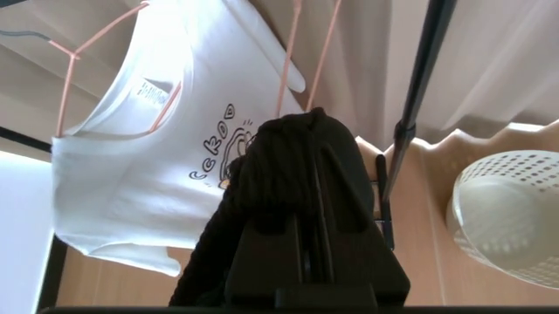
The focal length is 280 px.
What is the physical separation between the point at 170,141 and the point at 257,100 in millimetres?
234

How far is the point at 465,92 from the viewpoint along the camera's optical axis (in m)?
0.783

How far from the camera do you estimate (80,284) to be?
1.506m

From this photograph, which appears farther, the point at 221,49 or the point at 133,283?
the point at 133,283

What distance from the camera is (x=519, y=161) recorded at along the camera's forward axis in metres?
0.906

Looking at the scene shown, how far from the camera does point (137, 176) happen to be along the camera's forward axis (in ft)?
1.356

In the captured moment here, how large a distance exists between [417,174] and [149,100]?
1119 mm

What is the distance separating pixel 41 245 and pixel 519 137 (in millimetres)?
2256

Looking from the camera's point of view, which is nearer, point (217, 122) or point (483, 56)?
point (217, 122)

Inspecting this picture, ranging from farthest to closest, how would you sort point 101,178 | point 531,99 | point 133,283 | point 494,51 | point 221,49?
1. point 133,283
2. point 531,99
3. point 494,51
4. point 221,49
5. point 101,178

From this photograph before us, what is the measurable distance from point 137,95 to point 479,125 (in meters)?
1.163

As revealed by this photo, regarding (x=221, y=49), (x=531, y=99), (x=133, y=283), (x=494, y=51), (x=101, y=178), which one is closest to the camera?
(x=101, y=178)

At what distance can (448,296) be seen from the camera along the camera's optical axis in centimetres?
102.5

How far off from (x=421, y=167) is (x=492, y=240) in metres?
0.358

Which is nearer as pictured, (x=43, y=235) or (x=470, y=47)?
(x=470, y=47)

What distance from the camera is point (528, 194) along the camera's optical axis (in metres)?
0.996

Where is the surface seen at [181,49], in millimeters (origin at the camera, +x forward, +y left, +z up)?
(394, 136, 154)

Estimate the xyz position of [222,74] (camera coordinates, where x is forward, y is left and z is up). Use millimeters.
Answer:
(491, 97, 147)

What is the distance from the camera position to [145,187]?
43.4cm

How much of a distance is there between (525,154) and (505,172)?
0.489 ft

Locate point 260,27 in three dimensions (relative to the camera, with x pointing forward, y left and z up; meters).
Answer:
(0.491, 0.031, 0.230)

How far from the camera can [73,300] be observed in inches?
58.09

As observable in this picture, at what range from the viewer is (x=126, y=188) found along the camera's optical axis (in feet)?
1.317
